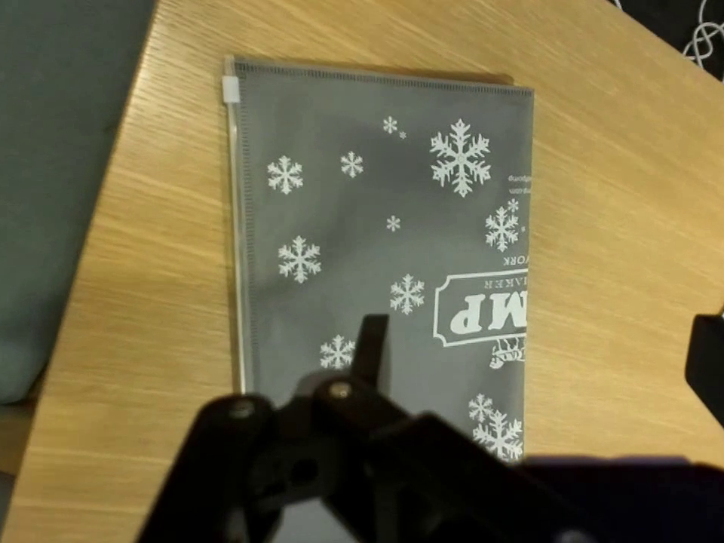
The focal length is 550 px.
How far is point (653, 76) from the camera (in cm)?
39.6
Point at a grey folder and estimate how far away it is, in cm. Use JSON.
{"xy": [380, 159], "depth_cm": 29.9}
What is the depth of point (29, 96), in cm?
45.5
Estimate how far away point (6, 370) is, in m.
0.494
